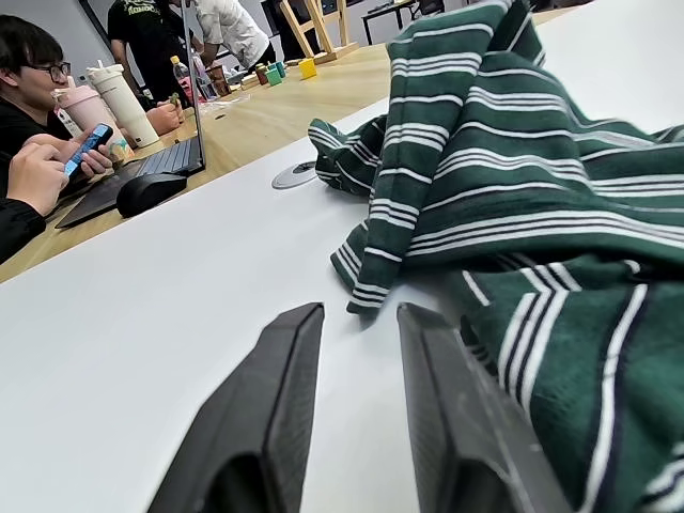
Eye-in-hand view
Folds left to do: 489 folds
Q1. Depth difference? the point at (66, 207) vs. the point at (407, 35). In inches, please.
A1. 16.5

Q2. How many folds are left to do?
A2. 489 folds

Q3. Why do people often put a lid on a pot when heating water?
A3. A lid keeps the heat in, so the water boils sooner.

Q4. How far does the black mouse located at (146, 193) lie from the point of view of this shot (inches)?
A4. 16.3

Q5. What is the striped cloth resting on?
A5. The striped cloth is resting on the white table.

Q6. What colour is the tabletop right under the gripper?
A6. The tabletop under the gripper is white.

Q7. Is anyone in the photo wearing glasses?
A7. Yes, one person is.

